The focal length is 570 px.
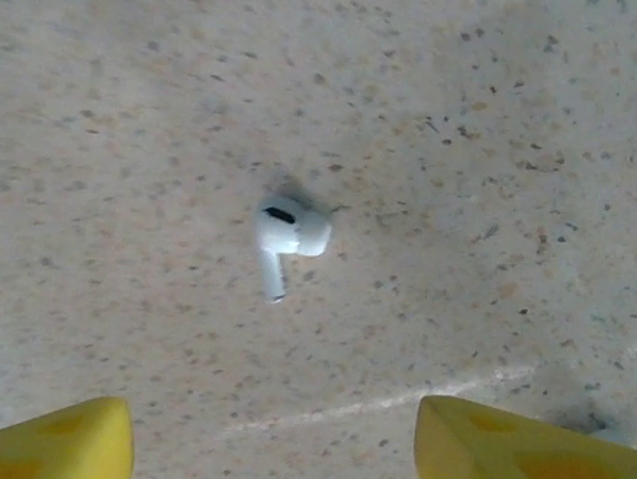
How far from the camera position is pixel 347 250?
166mm

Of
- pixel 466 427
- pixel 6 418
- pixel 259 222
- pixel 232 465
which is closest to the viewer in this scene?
pixel 466 427

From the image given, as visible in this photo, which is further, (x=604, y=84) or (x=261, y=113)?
(x=261, y=113)

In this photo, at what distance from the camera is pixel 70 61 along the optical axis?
0.560 feet

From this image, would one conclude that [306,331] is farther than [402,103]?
Yes

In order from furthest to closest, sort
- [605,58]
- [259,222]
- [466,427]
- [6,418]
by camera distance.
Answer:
[6,418]
[259,222]
[605,58]
[466,427]

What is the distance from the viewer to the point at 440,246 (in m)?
0.159

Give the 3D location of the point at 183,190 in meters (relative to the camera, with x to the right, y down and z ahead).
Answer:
(-0.042, -0.015, 0.174)

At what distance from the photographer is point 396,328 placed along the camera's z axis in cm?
17.0

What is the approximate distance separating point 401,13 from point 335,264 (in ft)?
0.233

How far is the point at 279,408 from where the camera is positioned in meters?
0.190

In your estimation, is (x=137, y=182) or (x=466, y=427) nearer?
(x=466, y=427)

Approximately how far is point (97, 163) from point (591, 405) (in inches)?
6.39

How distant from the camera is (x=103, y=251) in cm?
18.9

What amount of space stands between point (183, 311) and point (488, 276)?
9.7cm

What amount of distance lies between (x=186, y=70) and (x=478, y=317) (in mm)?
109

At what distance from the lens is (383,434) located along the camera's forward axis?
0.597 ft

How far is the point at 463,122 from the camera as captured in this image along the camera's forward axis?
0.147m

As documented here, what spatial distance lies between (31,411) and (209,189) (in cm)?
13.0

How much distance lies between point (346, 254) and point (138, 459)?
12.1cm

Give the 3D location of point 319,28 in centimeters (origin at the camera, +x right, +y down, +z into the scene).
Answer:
(0.0, -5.6, 14.9)

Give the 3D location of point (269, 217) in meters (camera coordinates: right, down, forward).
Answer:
(-0.014, -0.006, 0.154)

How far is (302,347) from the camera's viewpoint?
180 millimetres
